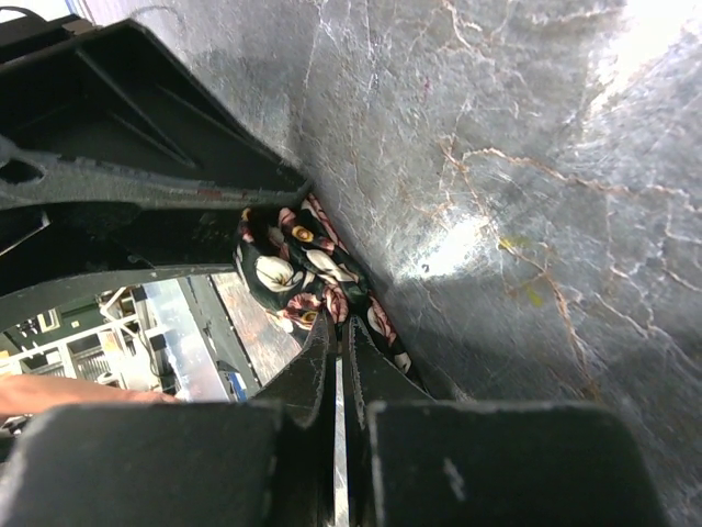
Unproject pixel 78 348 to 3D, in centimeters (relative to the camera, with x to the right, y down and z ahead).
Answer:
(-228.7, 71.3, 359.3)

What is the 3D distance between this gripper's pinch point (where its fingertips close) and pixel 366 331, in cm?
2.5

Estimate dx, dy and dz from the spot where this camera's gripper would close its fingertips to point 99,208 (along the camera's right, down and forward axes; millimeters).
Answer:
(-93, -42, 13)

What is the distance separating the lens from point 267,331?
0.845 feet

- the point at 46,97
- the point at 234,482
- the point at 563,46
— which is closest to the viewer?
the point at 234,482

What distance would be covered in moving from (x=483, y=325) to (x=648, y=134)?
0.181 ft

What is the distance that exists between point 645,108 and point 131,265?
15.7cm

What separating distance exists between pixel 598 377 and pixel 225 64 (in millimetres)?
181

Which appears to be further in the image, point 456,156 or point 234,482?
point 456,156

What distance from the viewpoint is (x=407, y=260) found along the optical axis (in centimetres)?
12.2

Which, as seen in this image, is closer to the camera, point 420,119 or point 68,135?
point 420,119

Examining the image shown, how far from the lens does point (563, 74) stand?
71 mm

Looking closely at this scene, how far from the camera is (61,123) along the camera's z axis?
12.8cm

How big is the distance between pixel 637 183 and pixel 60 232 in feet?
0.574

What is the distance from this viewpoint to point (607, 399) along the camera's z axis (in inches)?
3.24

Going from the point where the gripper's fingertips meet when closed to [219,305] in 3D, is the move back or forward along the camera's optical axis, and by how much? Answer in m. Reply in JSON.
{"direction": "forward", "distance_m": 0.187}

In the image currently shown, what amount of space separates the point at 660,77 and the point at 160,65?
14.3 centimetres

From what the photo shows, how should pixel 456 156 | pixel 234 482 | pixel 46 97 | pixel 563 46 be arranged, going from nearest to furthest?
pixel 234 482 < pixel 563 46 < pixel 456 156 < pixel 46 97

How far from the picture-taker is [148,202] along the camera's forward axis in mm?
130

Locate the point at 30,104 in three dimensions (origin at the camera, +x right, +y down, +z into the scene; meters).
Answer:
(-0.091, -0.046, 0.122)

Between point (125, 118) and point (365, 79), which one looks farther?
point (125, 118)

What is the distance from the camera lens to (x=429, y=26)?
0.297 ft

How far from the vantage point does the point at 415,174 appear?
10.8 centimetres

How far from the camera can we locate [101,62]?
134 mm

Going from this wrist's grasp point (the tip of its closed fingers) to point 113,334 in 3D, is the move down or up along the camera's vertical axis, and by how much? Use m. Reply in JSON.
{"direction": "down", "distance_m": 0.544}

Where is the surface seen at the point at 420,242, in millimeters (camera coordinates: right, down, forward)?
(19, -6, 114)
